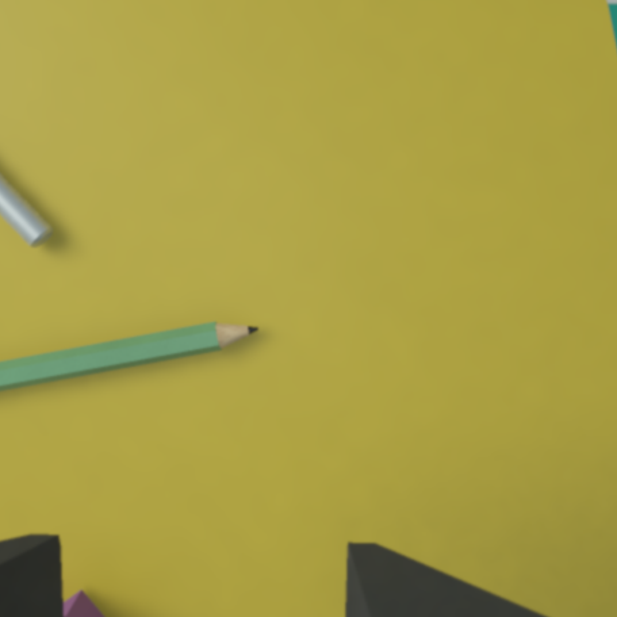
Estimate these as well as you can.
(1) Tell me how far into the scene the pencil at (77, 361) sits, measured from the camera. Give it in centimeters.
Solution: about 19.5 cm
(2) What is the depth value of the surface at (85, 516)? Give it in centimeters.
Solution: about 20.8 cm
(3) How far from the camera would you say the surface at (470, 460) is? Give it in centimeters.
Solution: about 20.8 cm
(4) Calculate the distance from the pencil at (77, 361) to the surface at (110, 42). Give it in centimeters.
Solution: about 8.7 cm
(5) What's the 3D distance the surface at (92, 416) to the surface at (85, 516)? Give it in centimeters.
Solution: about 3.1 cm
